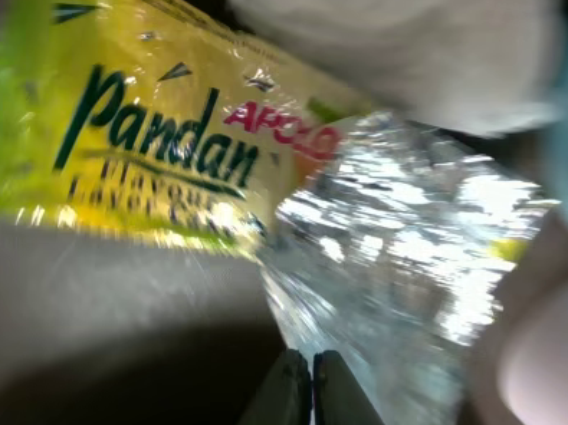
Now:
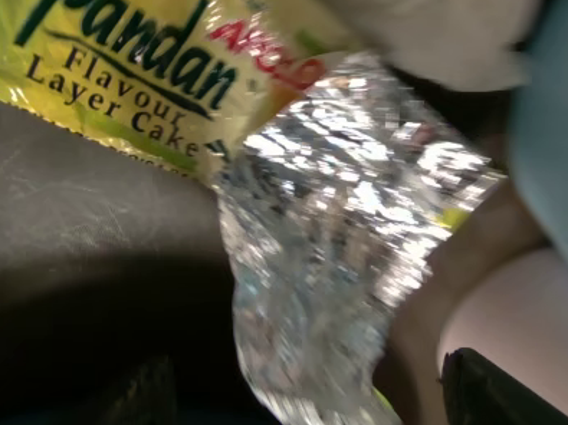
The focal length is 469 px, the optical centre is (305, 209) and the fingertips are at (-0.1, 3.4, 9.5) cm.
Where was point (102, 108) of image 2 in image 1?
[140, 206]
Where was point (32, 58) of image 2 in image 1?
[71, 178]
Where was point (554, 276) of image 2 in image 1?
out of view
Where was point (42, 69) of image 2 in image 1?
[81, 185]
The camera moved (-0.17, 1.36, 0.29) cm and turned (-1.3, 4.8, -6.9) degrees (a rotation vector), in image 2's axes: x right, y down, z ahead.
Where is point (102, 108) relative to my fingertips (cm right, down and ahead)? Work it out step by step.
Same point in image 1: (140, 206)
Lens distortion: small
Without the rotation = (140, 206) rotated by (1.3, -4.8, 6.9) degrees = (97, 172)
Shift in y = 172 - 108 = 64 px
Pixels from centre = 172 - 209 = -37 px
Depth = (focal length · move down - pixels from centre · move ahead) / shift = (469 · 1.36 - (-37) · 0.29) / 64 = (637.84 - (-10.73)) / 64 = 648.57 / 64 = 10.1 cm
Right of the camera = (x - centre x) · depth / focal length = (102 - 305) · 10.1 / 469 = -4.4 cm
Down from the camera = (y - centre y) · depth / focal length = (108 - 209) · 10.1 / 469 = -2.2 cm
Offset = (right, down, depth) - fingertips = (-4.4, -2.2, 10.1) - (-0.1, 3.4, 9.5) = (-4.3, -5.6, 0.6) cm
If I closed now, would that point be between the fingertips? no
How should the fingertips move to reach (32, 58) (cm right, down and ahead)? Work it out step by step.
Same point in image 1: (71, 178)
Lens distortion: small
Without the rotation = (71, 178) rotated by (1.3, -4.8, 6.9) degrees = (26, 134)
Shift in y = 134 - 58 = 76 px
Pixels from centre = 134 - 209 = -75 px
Depth = (focal length · move down - pixels from centre · move ahead) / shift = (469 · 1.36 - (-75) · 0.29) / 76 = (637.84 - (-21.75)) / 76 = 659.59 / 76 = 8.7 cm
Right of the camera = (x - centre x) · depth / focal length = (32 - 305) · 8.7 / 469 = -5.1 cm
Down from the camera = (y - centre y) · depth / focal length = (58 - 209) · 8.7 / 469 = -2.8 cm
Offset = (right, down, depth) - fingertips = (-5.1, -2.8, 8.7) - (-0.1, 3.4, 9.5) = (-5.0, -6.2, -0.8) cm
If I closed now, would that point be between the fingertips? no
